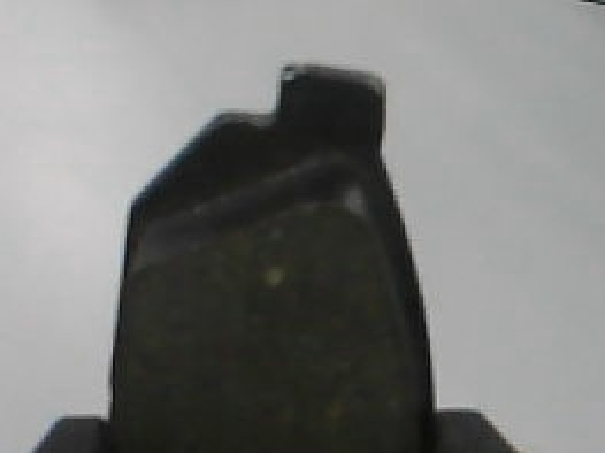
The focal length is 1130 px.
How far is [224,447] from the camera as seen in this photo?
0.12 m

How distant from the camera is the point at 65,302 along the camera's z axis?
4.831 feet

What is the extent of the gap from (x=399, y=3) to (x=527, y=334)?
30.61 inches

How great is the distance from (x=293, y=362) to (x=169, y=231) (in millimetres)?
19

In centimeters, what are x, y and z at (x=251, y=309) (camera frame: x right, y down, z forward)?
(-0.5, 0.8, 11.4)

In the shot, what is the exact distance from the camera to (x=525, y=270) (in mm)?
1664

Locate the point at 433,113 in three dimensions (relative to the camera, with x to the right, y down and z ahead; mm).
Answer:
(217, -188, 1882)

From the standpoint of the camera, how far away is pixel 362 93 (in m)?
0.12

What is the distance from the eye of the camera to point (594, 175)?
184.0 centimetres

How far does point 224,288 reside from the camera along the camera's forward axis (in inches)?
4.47

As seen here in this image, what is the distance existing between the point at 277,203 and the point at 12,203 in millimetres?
1523

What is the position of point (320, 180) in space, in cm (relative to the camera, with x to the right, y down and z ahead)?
(0.2, -0.5, 11.2)

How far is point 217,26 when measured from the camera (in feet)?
6.40

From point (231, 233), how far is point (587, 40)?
6.875ft

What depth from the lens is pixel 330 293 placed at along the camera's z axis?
113 millimetres

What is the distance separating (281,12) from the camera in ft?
6.59

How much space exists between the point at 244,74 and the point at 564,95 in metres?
0.56

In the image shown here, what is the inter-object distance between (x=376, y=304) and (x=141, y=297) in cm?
2.4
